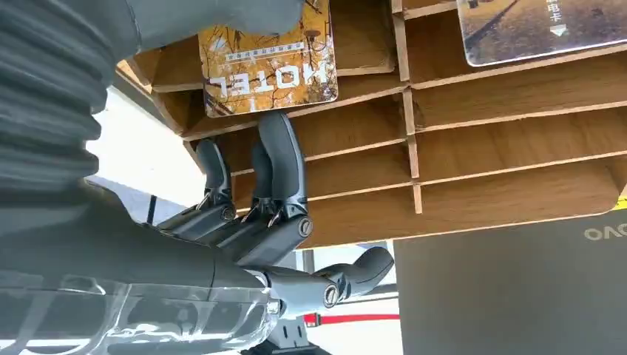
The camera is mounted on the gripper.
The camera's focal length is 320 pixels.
does the spot at pixel (587, 134) exceed 9 cm in distance from the camera
Yes or no? Yes.
Taking depth into account, what's the distance between the spot at pixel (488, 26) and the spot at pixel (587, 134) (cm)? Roughly is fine. Number only. 10
How far is the spot at pixel (623, 168) from me, looking through this camera (cm)? Roughly is fine. Number only. 15
